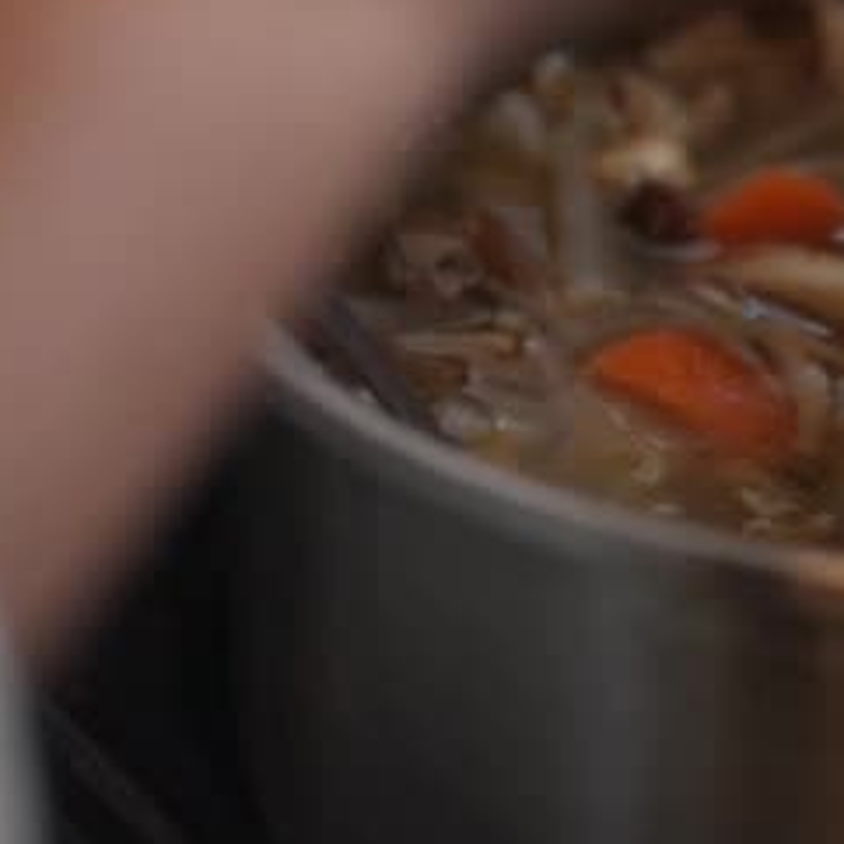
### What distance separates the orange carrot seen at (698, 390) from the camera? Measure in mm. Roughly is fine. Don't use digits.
Five hundred eighty-six millimetres

